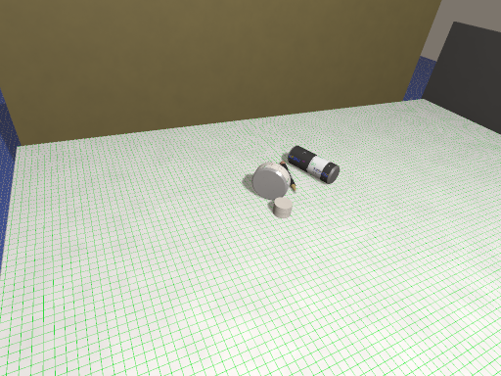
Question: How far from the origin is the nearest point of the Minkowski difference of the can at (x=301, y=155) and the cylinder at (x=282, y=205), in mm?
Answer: around 143mm

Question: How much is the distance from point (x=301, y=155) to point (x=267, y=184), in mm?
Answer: around 169mm

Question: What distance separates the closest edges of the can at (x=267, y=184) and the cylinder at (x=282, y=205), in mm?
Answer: around 8mm

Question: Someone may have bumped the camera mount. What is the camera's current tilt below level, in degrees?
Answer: around 36 degrees

